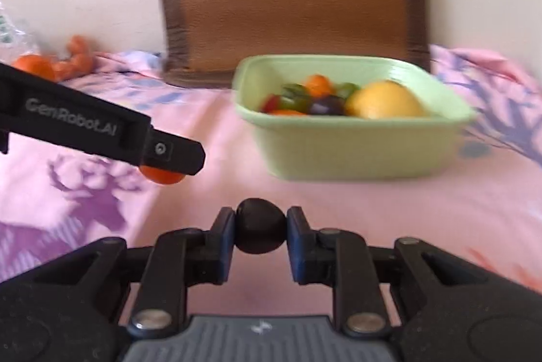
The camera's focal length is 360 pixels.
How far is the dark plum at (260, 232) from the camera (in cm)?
13.5
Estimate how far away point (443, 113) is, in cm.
26.2
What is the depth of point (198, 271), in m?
0.089
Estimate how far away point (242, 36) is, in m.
0.512
